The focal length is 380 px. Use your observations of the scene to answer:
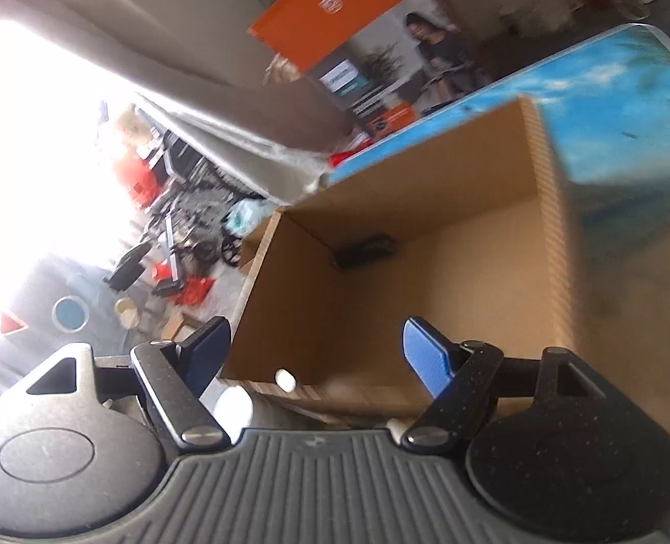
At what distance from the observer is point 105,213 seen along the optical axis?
7.145ft

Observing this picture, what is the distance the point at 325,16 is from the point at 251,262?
110.2 cm

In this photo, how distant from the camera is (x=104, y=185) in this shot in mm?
2141

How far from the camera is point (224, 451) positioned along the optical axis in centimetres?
5.6

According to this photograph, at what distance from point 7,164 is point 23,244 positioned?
1.726 feet

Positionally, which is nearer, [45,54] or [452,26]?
[452,26]

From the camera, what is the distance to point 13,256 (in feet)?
5.681

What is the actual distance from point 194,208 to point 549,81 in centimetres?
183.2

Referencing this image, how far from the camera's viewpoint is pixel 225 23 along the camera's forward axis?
4.204ft

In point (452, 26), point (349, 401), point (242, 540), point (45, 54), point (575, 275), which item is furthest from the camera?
point (45, 54)

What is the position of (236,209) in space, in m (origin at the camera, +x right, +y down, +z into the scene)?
(-0.501, -0.319, 1.908)

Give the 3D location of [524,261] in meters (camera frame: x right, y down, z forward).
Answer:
(0.175, -0.006, 0.326)

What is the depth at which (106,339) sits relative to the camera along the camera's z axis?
6.939ft

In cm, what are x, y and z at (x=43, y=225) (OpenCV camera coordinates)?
(-180.5, -24.0, 188.0)

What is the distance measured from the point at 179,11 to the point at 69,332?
1.925 metres

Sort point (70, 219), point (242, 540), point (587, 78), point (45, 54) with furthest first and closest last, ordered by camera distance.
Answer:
1. point (70, 219)
2. point (45, 54)
3. point (587, 78)
4. point (242, 540)

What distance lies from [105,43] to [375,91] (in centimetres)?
101.7

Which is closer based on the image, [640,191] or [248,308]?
[640,191]

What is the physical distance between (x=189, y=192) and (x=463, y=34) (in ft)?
4.794

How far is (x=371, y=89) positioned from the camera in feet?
3.457

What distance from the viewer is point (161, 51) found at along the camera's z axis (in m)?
1.145

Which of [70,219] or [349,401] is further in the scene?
[70,219]

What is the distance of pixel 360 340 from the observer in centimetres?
42.4
